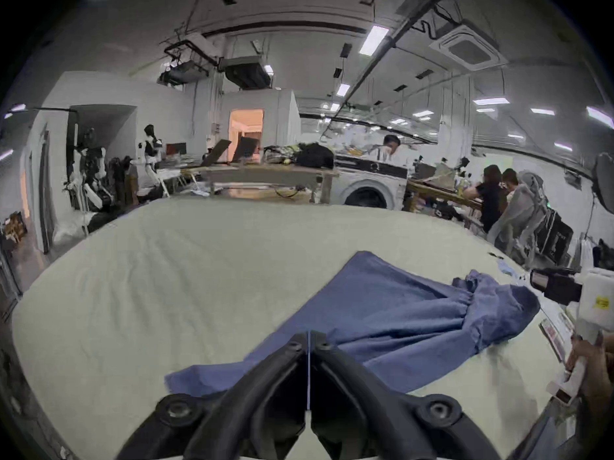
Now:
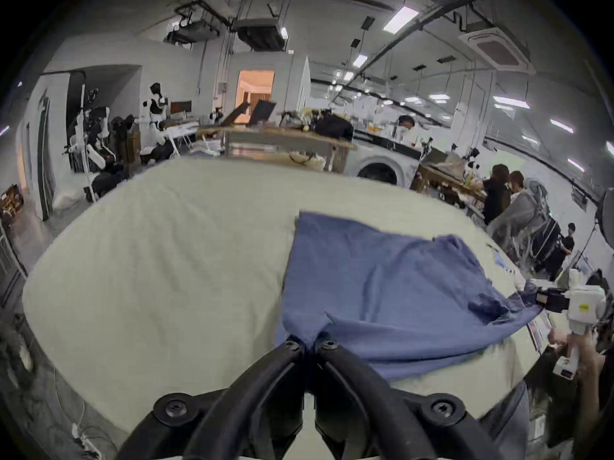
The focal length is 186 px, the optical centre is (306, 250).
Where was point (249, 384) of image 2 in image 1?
on the gripper
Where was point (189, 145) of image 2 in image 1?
[184, 187]
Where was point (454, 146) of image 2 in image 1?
[444, 160]
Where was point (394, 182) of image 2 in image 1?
[384, 206]
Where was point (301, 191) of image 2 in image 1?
[272, 226]
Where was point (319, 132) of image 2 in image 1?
[300, 164]
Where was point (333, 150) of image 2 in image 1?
[319, 180]
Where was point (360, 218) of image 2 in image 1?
[336, 248]
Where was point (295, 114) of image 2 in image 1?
[276, 147]
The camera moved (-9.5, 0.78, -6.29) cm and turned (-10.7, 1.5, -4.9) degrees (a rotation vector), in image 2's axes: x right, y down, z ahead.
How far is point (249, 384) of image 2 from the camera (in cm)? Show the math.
Match in image 1: it moves with the camera, so can't triangulate
Depth ~ 6.1 cm
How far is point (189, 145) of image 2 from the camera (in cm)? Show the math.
Match in image 1: (184, 187)
Lens distortion: too large to triangulate
Depth ~ 301.1 cm
